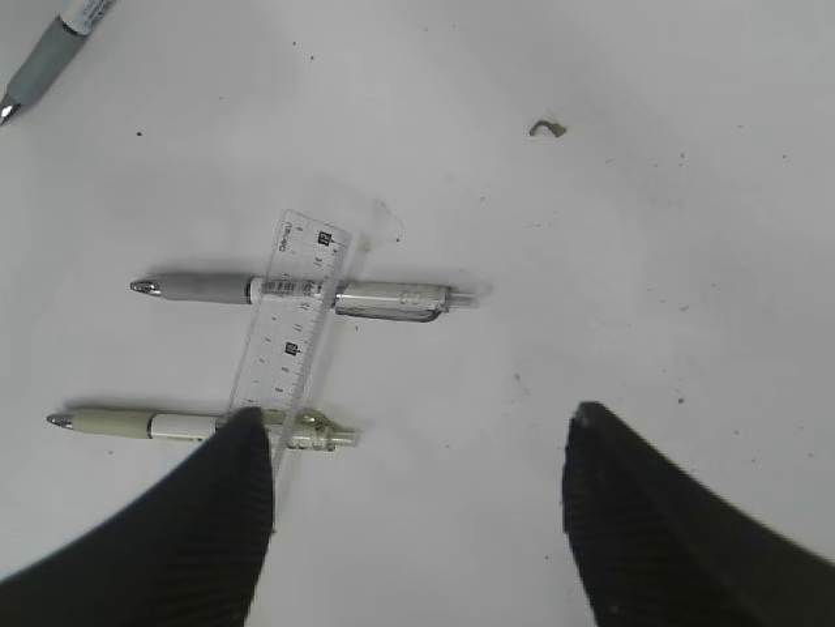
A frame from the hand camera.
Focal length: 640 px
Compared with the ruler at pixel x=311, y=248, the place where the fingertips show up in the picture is lower.
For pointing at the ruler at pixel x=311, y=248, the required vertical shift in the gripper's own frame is down.
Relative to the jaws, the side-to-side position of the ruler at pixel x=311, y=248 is 4.0 centimetres left.
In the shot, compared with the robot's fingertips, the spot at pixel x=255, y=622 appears lower.
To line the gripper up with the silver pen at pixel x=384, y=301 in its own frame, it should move 1.0 centimetres left and 3.9 centimetres down.
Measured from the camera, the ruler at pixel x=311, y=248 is 26.8 centimetres away.
